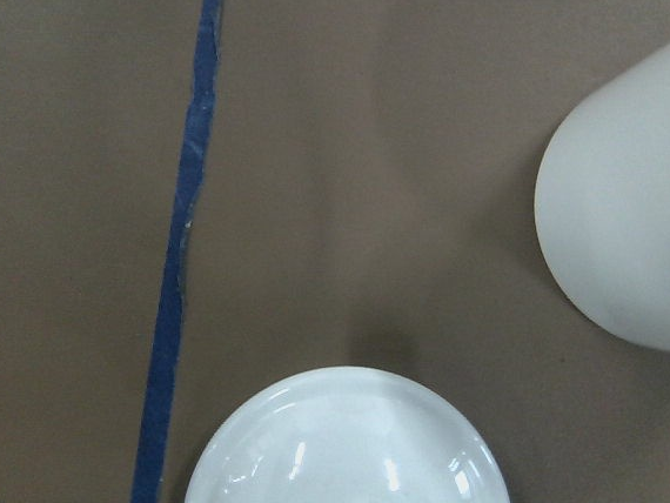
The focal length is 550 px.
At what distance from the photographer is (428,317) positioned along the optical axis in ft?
0.643

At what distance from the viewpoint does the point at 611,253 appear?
0.146m

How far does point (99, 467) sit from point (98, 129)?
0.121m

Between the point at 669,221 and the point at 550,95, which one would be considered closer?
the point at 669,221

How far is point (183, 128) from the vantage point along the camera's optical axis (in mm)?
196

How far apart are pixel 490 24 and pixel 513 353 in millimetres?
119

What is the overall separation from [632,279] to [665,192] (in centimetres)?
3.3

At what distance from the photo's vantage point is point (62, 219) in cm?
19.5

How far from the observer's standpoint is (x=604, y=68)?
0.198 meters

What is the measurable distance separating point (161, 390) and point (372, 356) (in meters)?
0.076

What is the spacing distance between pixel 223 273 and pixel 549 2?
154 millimetres

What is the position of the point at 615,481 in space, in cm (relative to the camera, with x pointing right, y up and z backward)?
(9.9, -8.1, -19.5)

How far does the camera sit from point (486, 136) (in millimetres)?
197

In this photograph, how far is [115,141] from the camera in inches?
7.71

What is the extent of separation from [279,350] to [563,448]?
106mm

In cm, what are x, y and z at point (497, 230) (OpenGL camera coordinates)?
(5.8, 0.7, -19.7)

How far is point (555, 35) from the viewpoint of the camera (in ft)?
0.649

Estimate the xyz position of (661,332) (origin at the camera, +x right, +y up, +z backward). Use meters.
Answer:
(0.087, -0.022, -0.147)

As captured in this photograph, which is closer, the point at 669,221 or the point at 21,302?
the point at 669,221

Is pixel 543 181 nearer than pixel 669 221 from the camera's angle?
No

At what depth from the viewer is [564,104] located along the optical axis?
19.8 cm
